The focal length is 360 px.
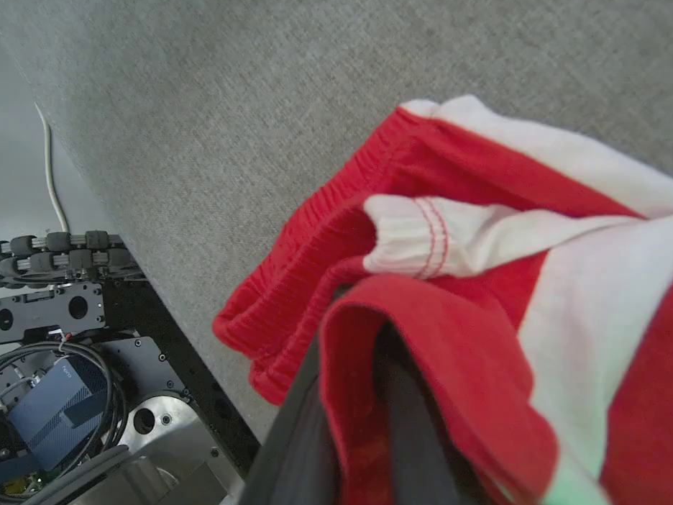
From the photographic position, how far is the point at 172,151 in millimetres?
184

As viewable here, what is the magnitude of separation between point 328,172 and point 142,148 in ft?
0.356

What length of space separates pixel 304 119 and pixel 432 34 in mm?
57

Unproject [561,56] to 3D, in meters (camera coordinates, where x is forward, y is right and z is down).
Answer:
(0.110, 0.072, -0.063)

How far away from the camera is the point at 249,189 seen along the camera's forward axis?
0.536ft

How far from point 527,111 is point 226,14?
138 mm

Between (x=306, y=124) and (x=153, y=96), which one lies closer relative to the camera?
(x=306, y=124)

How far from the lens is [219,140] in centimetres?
17.1

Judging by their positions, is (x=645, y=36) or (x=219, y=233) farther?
(x=219, y=233)

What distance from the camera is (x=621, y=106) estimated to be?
102 mm

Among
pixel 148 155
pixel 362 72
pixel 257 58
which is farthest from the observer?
pixel 148 155

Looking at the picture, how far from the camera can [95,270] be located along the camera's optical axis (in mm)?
389

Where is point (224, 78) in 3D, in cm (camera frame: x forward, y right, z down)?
(16.9, -5.0, -7.9)

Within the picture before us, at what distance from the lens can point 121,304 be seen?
381 millimetres

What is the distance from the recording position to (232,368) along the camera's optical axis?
160mm

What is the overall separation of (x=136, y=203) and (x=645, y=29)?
222 mm

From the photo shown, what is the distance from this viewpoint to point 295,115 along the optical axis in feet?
0.500

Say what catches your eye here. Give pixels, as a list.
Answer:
- elastic waistband [278, 278]
- garment [659, 394]
